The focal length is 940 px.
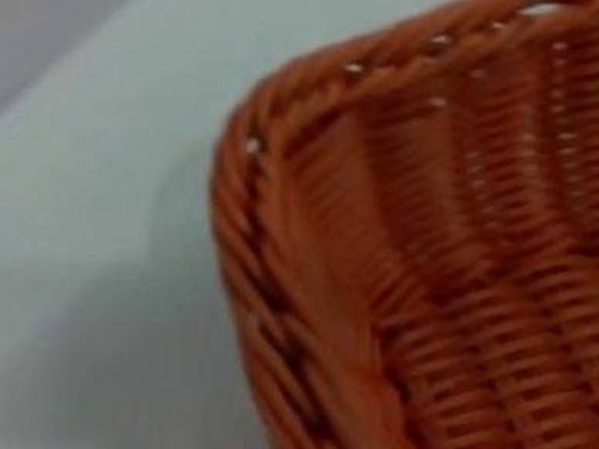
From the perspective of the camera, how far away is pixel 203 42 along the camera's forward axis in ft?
1.077

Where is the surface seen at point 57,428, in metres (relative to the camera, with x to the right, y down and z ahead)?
(-0.071, 0.060, 0.275)

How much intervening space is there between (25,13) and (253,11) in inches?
3.23

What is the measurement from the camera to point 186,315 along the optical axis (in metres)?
0.288

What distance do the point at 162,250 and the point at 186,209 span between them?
0.016 metres

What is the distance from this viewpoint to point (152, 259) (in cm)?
29.6

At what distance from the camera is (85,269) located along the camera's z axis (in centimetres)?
29.4

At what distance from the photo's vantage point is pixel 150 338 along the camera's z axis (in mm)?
285

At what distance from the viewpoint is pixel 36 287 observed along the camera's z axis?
0.958 feet

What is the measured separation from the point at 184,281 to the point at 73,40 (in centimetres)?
9.7

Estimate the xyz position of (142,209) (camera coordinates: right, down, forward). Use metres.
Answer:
(-0.051, -0.005, 0.303)

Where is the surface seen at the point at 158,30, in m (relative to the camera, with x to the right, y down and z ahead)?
(-0.050, -0.069, 0.330)

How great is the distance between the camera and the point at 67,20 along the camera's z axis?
0.311m

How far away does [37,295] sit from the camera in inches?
11.45

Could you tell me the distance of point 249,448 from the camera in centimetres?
27.2

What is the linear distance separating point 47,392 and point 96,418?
0.69 inches

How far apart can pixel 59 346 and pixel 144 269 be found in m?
0.035

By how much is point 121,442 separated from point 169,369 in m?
0.025
